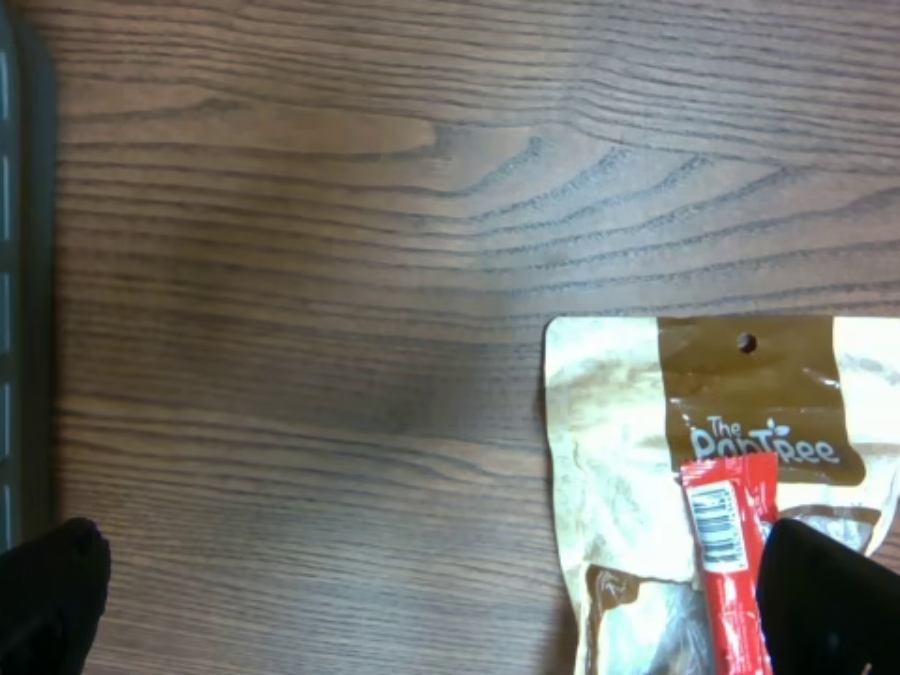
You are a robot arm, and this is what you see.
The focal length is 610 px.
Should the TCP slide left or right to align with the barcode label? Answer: right
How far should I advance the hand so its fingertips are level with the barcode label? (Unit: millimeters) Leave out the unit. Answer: 103
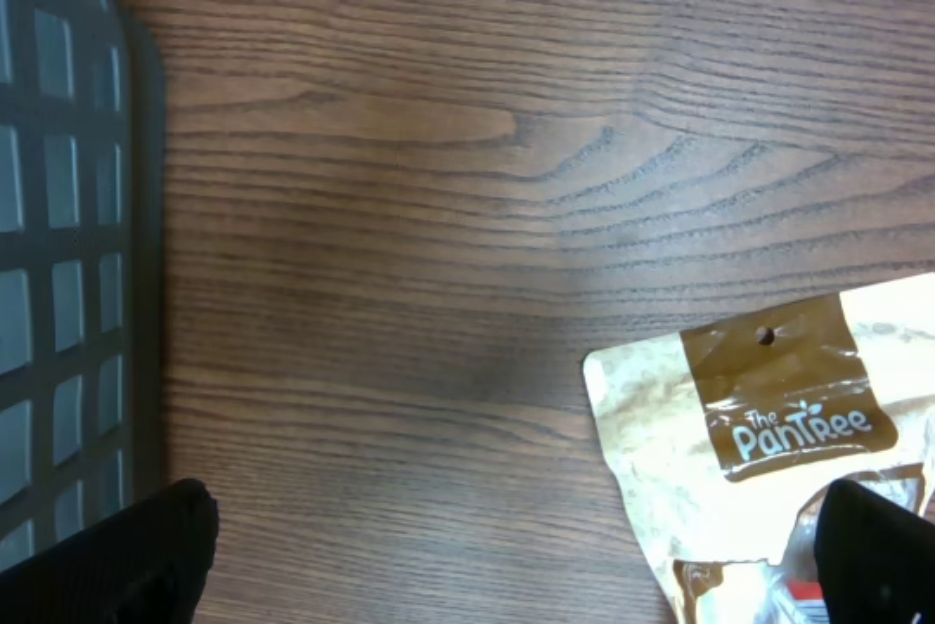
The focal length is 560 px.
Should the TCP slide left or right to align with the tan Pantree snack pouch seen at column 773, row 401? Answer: right
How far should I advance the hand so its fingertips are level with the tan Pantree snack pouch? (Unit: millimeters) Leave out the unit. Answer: 137
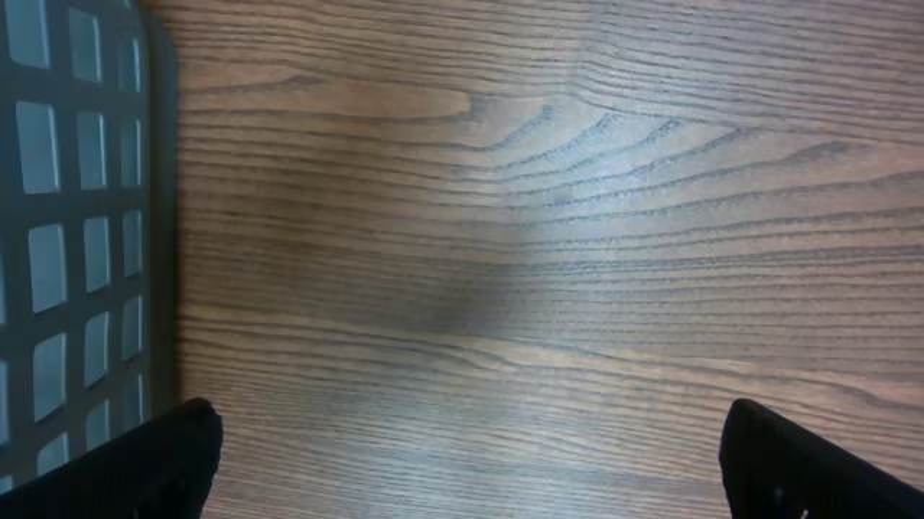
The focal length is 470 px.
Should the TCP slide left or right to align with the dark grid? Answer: left
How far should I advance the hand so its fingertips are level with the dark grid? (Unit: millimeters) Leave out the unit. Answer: 71
